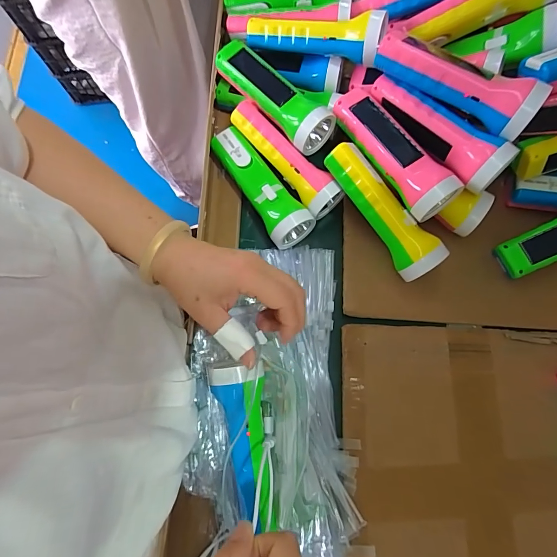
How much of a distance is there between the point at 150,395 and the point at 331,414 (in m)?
0.19

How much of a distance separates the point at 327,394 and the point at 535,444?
223 mm

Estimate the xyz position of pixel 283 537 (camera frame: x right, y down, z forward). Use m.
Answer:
(0.003, 0.169, 0.227)

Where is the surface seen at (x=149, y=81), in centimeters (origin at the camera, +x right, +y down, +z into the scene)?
(-24.7, -37.7, 66.6)

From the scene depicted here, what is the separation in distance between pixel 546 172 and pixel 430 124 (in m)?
0.15

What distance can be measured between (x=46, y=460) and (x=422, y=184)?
37.6 centimetres

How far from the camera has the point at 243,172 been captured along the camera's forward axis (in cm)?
41.6

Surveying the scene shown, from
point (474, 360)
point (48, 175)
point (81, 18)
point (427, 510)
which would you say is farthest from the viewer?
point (81, 18)

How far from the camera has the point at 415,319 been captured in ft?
1.27

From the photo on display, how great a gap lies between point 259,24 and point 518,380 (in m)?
0.51

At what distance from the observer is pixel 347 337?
0.38 meters

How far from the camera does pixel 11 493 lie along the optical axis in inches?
6.71

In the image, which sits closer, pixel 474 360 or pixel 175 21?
pixel 474 360

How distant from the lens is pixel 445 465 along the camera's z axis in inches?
13.97

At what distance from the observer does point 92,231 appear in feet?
0.93

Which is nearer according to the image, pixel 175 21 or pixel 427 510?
pixel 427 510

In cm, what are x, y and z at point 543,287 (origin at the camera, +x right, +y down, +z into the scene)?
(31.0, 1.0, 40.8)

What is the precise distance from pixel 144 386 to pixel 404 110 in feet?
1.20

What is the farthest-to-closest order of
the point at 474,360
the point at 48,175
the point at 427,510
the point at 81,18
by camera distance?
the point at 81,18, the point at 474,360, the point at 427,510, the point at 48,175

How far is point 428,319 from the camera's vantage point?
0.39 meters

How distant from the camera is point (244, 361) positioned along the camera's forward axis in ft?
0.94

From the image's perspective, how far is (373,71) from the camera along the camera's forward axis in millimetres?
404
